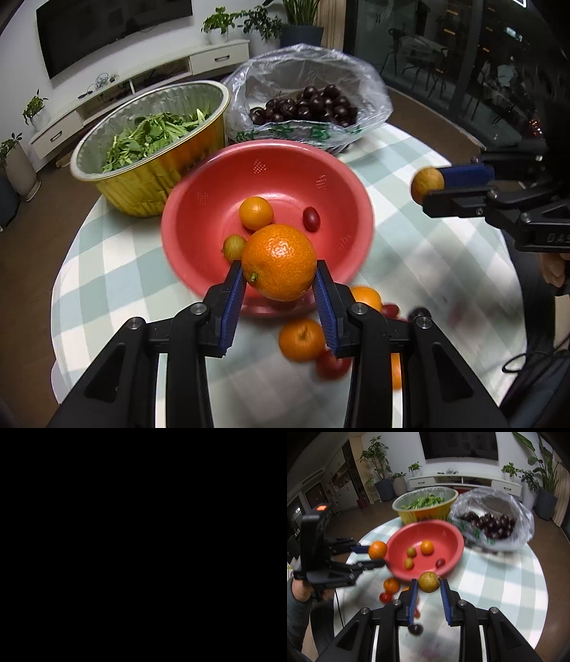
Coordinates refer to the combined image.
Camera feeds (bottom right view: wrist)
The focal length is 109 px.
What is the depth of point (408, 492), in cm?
216.1
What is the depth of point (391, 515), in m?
1.637
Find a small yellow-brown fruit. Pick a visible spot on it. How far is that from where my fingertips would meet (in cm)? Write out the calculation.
Where the fingertips would meet: pixel (429, 584), depth ≈ 12.9 cm
Small yellow-brown fruit: pixel (429, 582), depth ≈ 11.3 cm
Forward = object depth − fingertip depth = 11.3 − 12.9 = -1.6 cm
Right of the fingertips ≈ -0.1 cm
Down from the fingertips ≈ -0.7 cm
Distance = √(forward² + right² + down²) = √((-1.6)² + (-0.1)² + (-0.7)²) = 1.7 cm
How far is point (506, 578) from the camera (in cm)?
21.0
